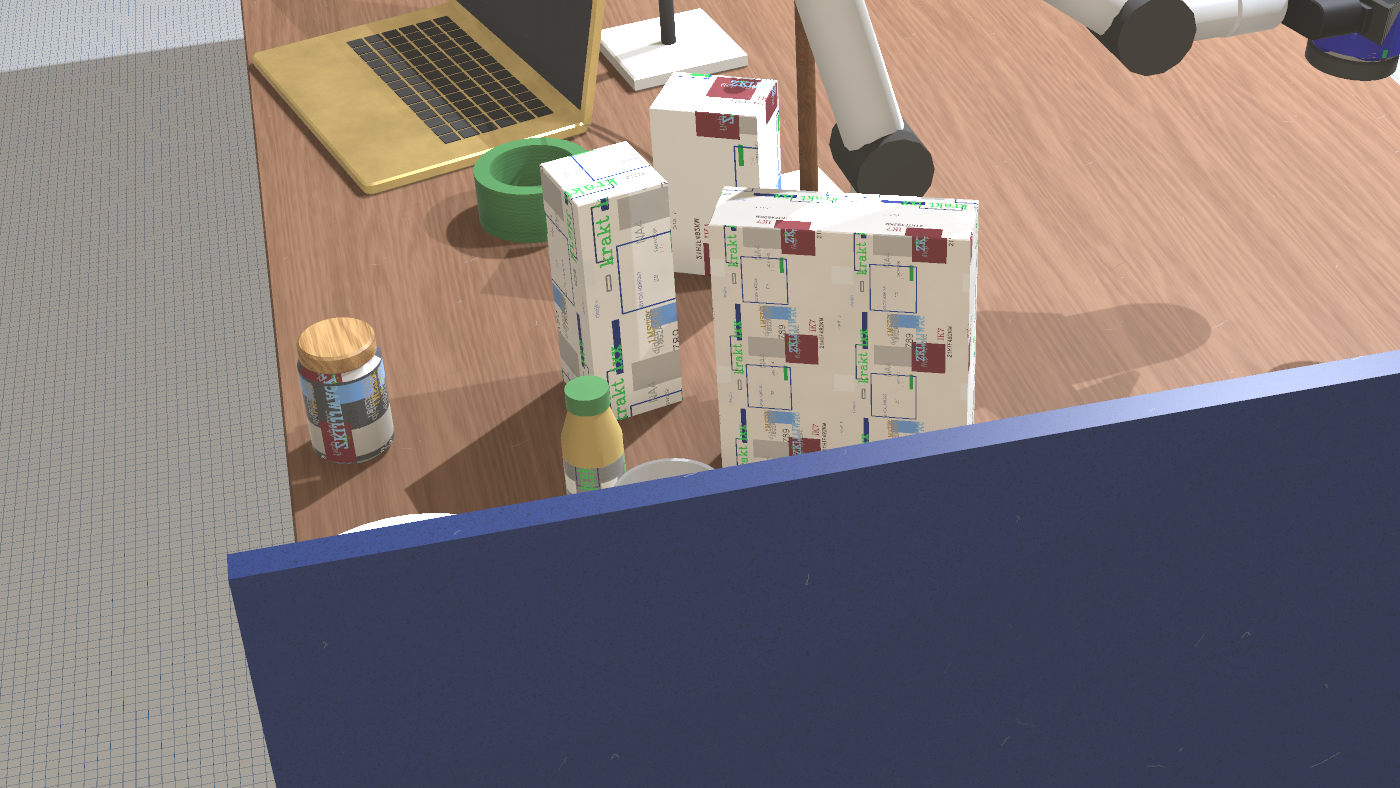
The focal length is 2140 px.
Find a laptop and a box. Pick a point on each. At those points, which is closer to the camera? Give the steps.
Laptop: pixel (442, 84), depth ~ 209.0 cm
Box: pixel (711, 151), depth ~ 172.3 cm
Depths: 172.3 < 209.0
Closer: box
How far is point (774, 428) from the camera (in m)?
1.522
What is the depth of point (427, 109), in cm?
204.9
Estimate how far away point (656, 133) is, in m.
1.728
